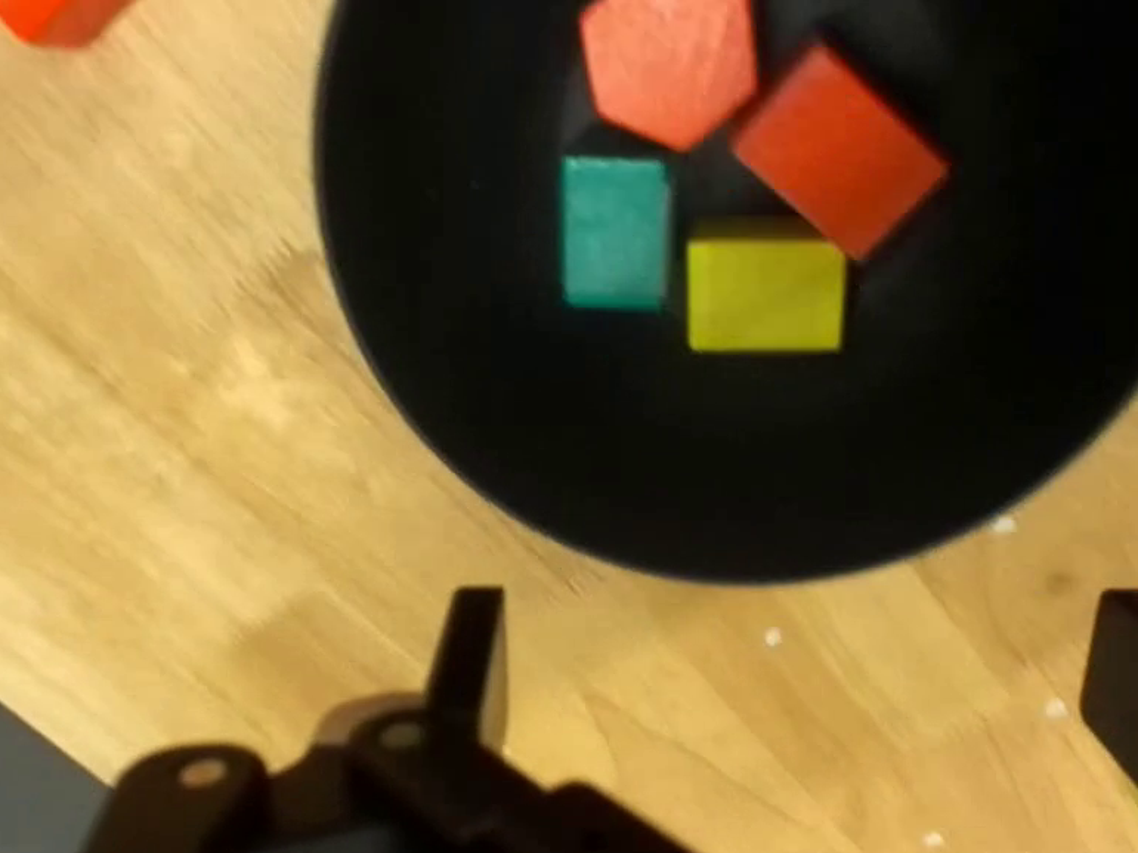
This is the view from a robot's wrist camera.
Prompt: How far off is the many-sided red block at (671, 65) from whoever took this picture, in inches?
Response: Maybe 8.9 in.

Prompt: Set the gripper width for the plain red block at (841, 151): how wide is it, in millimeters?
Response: Looks like 38 mm.

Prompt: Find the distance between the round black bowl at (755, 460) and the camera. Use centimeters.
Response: The camera is 27.7 cm from the round black bowl at (755, 460).

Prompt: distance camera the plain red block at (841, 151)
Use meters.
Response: Close to 0.221 m.

